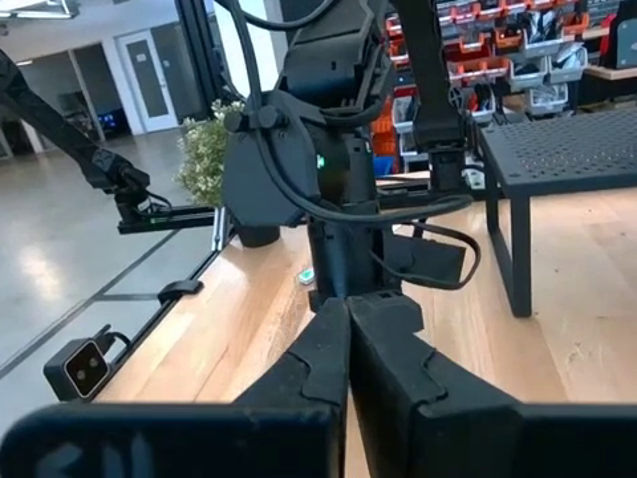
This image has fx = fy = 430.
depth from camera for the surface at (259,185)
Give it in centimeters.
Estimated at 24.0 centimeters.
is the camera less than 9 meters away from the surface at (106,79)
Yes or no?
yes
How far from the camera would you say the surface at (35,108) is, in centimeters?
The camera is 71.3 centimeters from the surface at (35,108).
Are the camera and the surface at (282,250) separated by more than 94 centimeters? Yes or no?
no
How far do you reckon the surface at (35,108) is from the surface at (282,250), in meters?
Close to 0.500 meters.
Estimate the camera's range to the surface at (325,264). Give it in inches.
Roughly 11.8 inches from the viewpoint.
